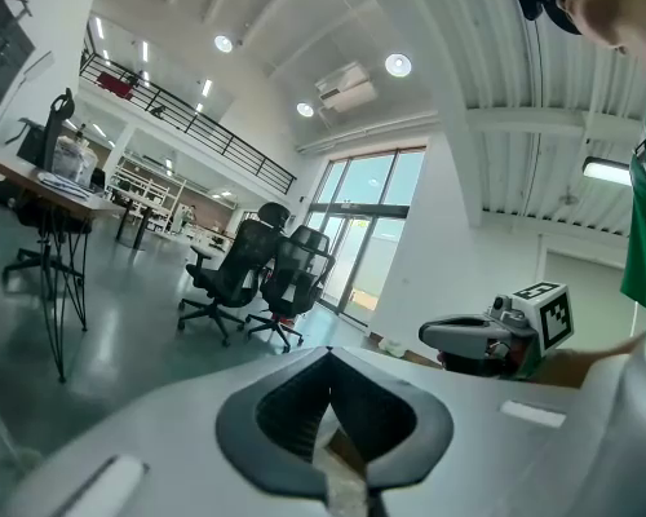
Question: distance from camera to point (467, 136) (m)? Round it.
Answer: Roughly 1.27 m.

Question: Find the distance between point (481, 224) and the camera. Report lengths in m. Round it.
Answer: Roughly 2.51 m.

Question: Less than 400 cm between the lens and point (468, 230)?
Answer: Yes.

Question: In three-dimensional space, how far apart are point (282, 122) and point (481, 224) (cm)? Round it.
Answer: Roughly 636 cm.

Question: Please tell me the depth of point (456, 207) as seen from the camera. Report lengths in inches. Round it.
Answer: Roughly 112 in.

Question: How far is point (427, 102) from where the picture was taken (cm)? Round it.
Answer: Roughly 334 cm.

